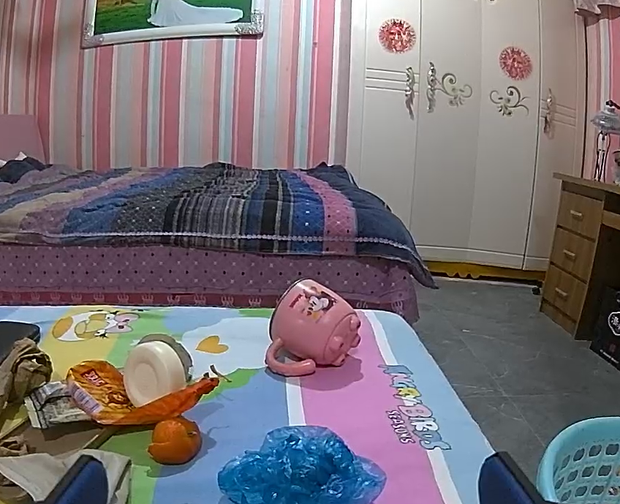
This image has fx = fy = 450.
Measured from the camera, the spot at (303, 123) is 307.1 cm away.
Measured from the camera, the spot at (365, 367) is 44.6 cm away.
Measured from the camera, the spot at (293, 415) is 36.2 cm away.
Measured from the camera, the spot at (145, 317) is 52.3 cm away.
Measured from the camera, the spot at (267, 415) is 36.1 cm away.
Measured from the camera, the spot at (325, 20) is 289.8 cm away.
